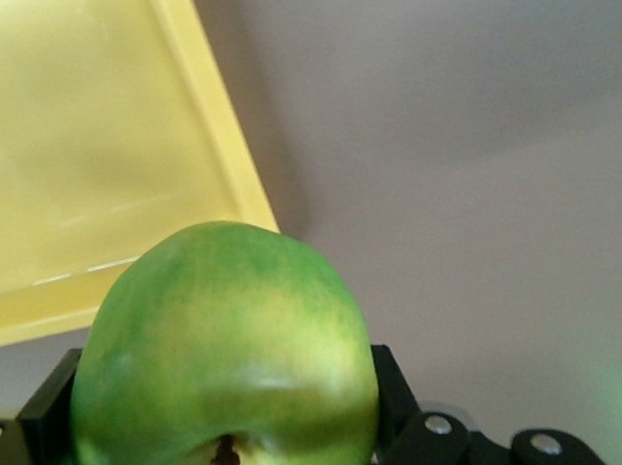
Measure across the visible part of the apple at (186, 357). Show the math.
Physical size ≈ 6.8 cm
Endpoints: (81, 357), (371, 357)
Size in pixels = 371 - 81 = 290 px
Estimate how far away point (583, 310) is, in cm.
37.0
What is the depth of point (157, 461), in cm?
10.9
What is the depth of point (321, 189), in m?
0.324
